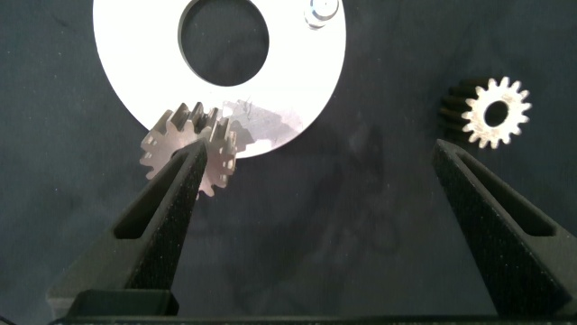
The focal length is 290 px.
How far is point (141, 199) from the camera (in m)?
0.09
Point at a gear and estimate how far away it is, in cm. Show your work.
Pixel: (483, 108)
Edges: (483, 81), (489, 142)
Size in pixels = √((489 - 483)² + (142 - 81)²) = 61 px
Real size ≈ 3.6 cm
Distance = focal length · real size / size in pixels = 290 · 3.6 / 61 = 17.1 cm
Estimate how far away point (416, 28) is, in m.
0.18
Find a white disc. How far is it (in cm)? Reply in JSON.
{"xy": [273, 104], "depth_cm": 17.5}
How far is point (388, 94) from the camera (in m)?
0.19
